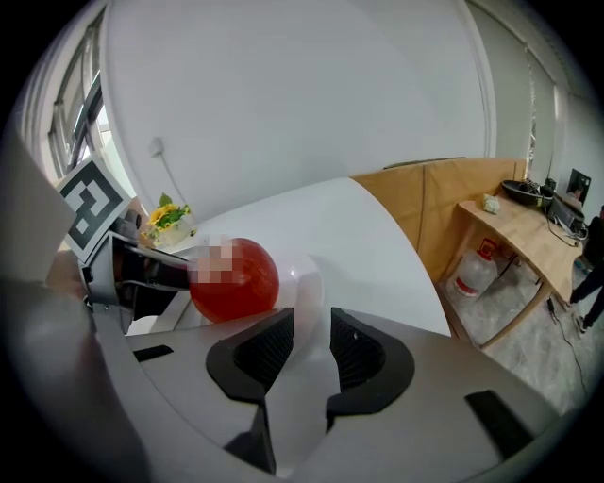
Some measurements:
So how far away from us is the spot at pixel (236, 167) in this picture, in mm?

583 millimeters or so.

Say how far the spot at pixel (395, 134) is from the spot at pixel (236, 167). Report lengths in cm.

That's roughly 75.9 centimeters.

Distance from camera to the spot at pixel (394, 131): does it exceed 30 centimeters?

yes

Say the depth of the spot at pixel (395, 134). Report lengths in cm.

Roughly 50.6 centimeters from the viewpoint.

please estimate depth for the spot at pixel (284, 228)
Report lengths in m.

Somewhere near 0.283 meters.

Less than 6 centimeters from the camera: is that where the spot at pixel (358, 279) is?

no

